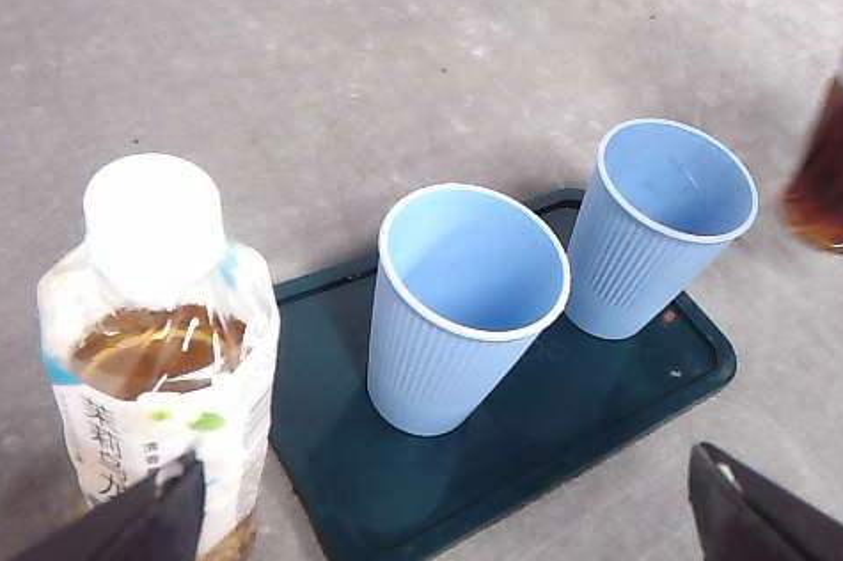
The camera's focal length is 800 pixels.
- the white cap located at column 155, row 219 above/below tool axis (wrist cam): up: 0.7 inches
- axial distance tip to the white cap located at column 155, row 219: 3.1 inches
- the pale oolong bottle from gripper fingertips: 4.4 inches
